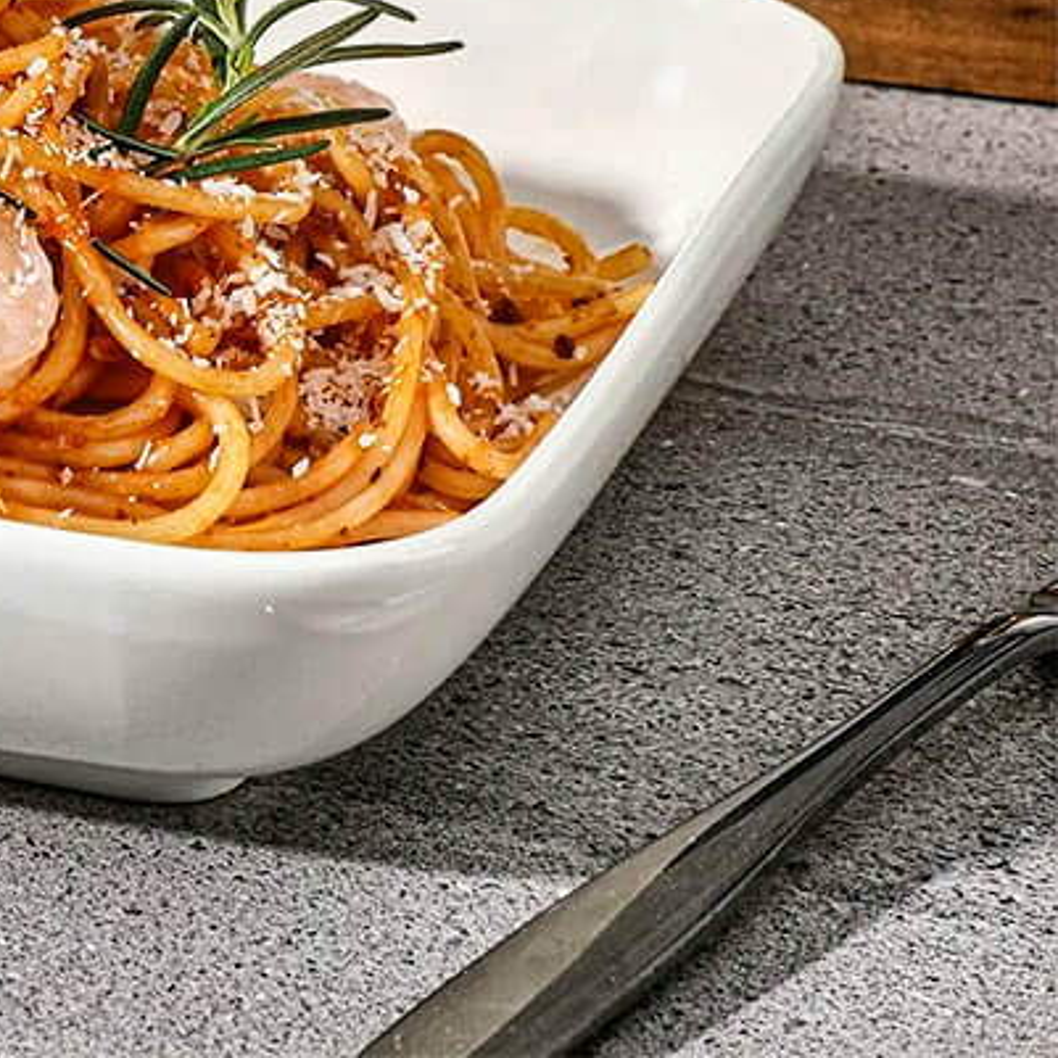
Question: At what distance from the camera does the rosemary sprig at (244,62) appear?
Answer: 28.8 in

